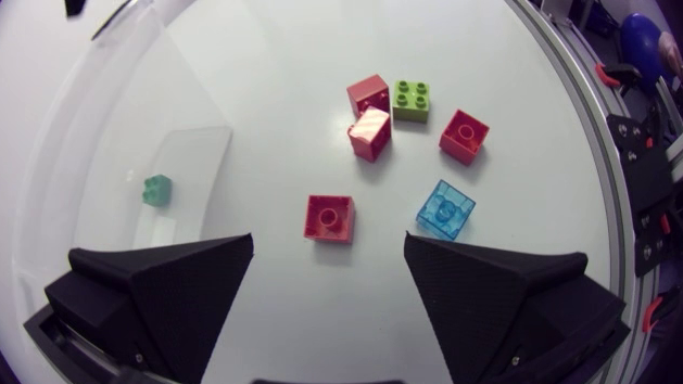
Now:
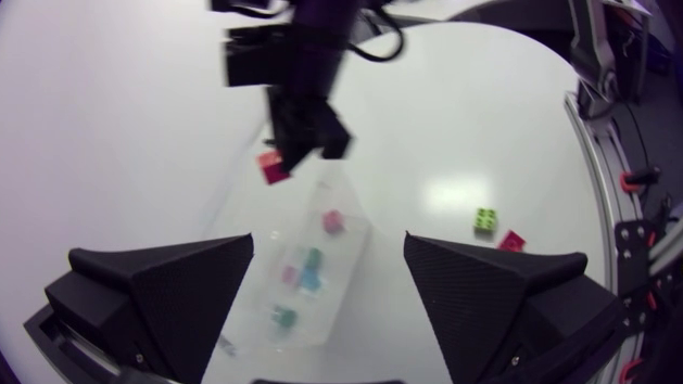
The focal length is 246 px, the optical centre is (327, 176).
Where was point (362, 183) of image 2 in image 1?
[226, 86]
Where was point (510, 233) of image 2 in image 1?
[459, 118]
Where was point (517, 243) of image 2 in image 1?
[474, 133]
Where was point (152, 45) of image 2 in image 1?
out of view
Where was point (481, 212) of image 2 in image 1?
[403, 89]
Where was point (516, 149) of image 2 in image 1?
[444, 26]
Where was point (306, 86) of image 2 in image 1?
out of view
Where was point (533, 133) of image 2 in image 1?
[466, 15]
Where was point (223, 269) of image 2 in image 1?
on the gripper
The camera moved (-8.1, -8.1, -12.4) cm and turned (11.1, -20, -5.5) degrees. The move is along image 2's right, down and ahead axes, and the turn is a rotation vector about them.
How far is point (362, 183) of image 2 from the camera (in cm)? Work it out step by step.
Same point in image 1: (226, 86)
Lens distortion: too large to triangulate
Estimated depth ≈ 46.9 cm
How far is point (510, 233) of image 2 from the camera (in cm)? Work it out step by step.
Same point in image 1: (459, 118)
Lens distortion: too large to triangulate
Estimated depth ≈ 25.8 cm
